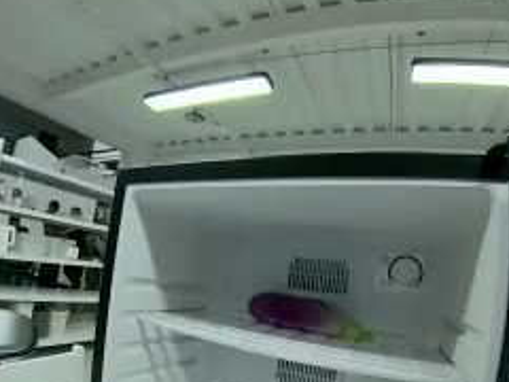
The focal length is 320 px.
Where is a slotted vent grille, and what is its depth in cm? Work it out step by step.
Pixel: (310, 274)
Opposite edges: (289, 274), (349, 278)
Apparent size = √((349 - 289)² + (278 - 274)²) = 60 px
Actual size ≈ 8.6 cm
Distance = focal length · actual size / apparent size = 320 · 8.6 / 60 = 45.9 cm
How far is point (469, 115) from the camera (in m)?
2.617
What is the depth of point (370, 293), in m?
0.414
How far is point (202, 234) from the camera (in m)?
0.488
